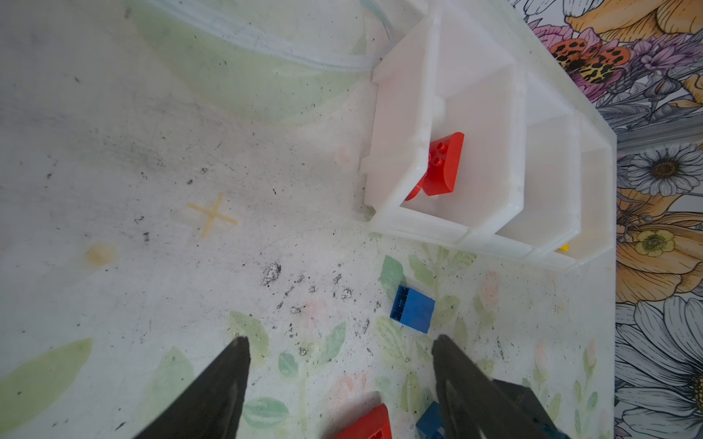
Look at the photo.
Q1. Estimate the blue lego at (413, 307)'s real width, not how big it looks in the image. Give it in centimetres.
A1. 3.8 cm

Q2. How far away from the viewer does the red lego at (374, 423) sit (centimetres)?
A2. 20.5 cm

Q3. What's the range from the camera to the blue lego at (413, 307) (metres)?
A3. 0.232 m

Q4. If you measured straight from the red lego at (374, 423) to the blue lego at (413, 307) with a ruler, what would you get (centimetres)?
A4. 9.4 cm

